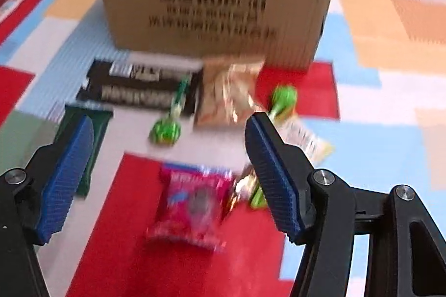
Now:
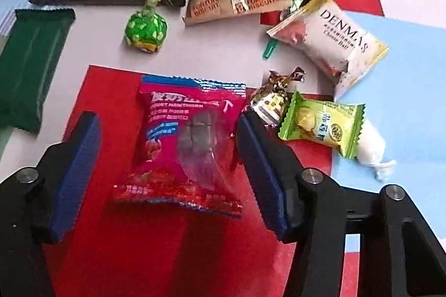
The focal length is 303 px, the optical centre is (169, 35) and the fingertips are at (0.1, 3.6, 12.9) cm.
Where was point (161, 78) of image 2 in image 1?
[176, 163]
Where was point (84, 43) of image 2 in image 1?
[120, 136]
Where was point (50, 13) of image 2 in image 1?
[94, 112]
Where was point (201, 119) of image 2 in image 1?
[202, 192]
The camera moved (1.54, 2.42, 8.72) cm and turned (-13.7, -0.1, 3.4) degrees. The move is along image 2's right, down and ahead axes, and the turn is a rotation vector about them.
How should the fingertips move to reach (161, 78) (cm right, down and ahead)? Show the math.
Match in image 1: (176, 163)
Lens distortion: too large to triangulate
Depth: about 16.4 cm
Right of the camera = (x - centre x) * depth / focal length = (161 - 169) * 16.4 / 303 = -0.4 cm
Down from the camera = (y - centre y) * depth / focal length = (78 - 35) * 16.4 / 303 = 2.3 cm
From the fingertips = (right, down, depth) - fingertips = (-0.4, 2.3, 16.4) - (0.1, 3.6, 12.9) = (-0.5, -1.3, 3.5) cm
If I closed now, would that point be between the fingertips? no
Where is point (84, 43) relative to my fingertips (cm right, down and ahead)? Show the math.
Match in image 1: (120, 136)
Lens distortion: small
Without the rotation = (120, 136) rotated by (13.7, 0.1, -3.4) degrees = (127, 63)
Parallax in x = 127 - 84 = 43 px
Pixels from centre = 127 - 169 = -42 px
Depth = (focal length * move right - pixels from centre * move ahead) / parallax = (303 * 1.54 - (-42) * 8.72) / 43 = (466.62 - (-366.24)) / 43 = 832.86 / 43 = 19.4 cm
Right of the camera: about -5.6 cm
Down from the camera: about 0.5 cm
From the fingertips = (right, down, depth) - fingertips = (-5.6, 0.5, 19.4) - (0.1, 3.6, 12.9) = (-5.7, -3.1, 6.5) cm
If I closed now, would that point be between the fingertips? no
